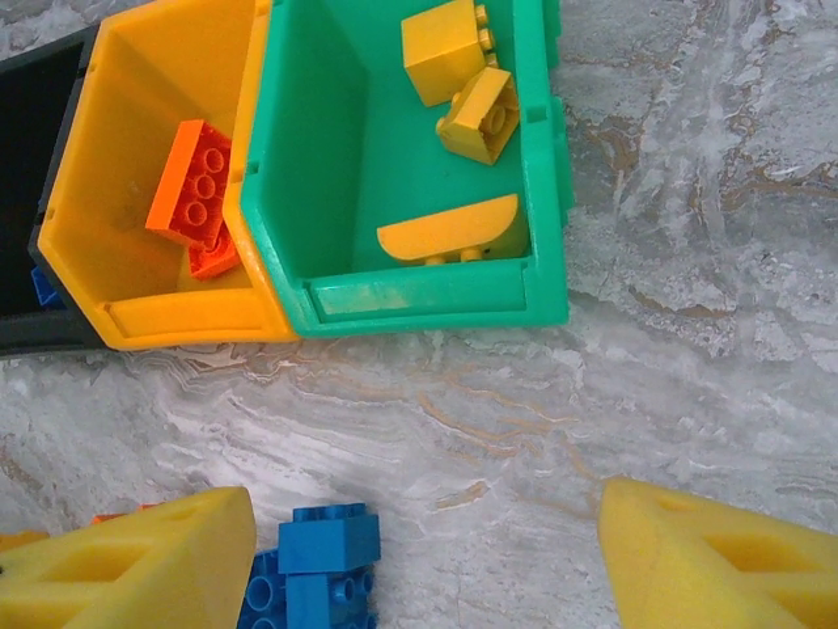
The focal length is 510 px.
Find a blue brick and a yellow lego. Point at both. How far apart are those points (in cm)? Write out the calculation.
Blue brick: at (335, 537), depth ~ 20.0 cm
Yellow lego: at (447, 39), depth ~ 24.8 cm
Gap across the image ~ 22.6 cm
Depth gap = 24.8 - 20.0 = 4.8 cm
Straight-line distance = sqrt(gap across the image**2 + depth gap**2) = sqrt(22.6**2 + 4.8**2) = 23.1 cm
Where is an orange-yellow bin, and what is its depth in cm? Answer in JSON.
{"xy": [173, 62], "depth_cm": 29.6}
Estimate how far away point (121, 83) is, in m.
0.282
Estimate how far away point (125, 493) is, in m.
0.285
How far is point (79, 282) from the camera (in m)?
0.253
